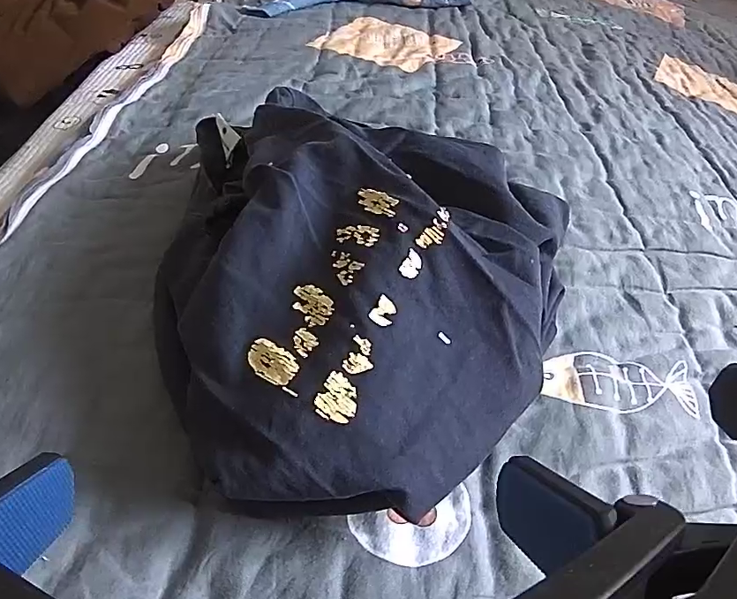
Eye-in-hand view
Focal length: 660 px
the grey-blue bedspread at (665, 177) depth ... 26.7 inches.
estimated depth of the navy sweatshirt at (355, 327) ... 12.8 inches.
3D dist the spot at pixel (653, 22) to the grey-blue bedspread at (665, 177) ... 30.0 inches.
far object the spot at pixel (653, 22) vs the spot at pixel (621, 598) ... The spot at pixel (653, 22).
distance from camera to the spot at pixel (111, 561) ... 11.9 inches.
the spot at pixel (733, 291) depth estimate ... 21.0 inches.
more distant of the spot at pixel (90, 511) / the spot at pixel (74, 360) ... The spot at pixel (74, 360).
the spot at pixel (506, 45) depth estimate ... 38.6 inches.
